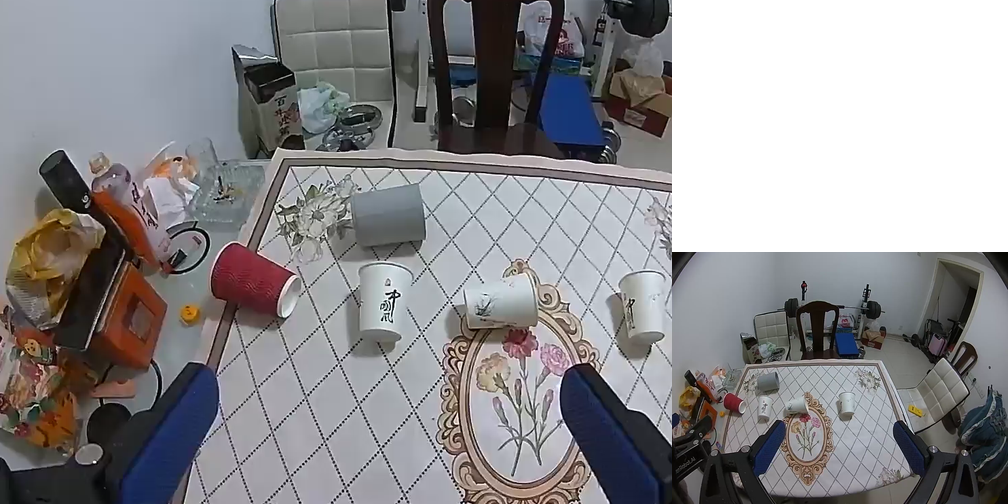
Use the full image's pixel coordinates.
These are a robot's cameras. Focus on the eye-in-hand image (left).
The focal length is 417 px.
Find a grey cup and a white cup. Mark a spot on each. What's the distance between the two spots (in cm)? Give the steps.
Grey cup: pixel (389, 215), depth ~ 57.9 cm
White cup: pixel (500, 304), depth ~ 49.5 cm
Offset across the image ~ 17.8 cm
Depth offset = 57.9 - 49.5 = 8.4 cm
Total distance = sqrt(offset across the image**2 + depth offset**2) = sqrt(17.8**2 + 8.4**2) = 19.7 cm
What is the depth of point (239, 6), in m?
1.027
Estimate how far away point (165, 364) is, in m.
0.529
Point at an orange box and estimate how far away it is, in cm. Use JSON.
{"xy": [126, 319], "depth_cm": 48.2}
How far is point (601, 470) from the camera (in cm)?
8.0
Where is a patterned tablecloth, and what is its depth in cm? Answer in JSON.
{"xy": [356, 420], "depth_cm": 47.0}
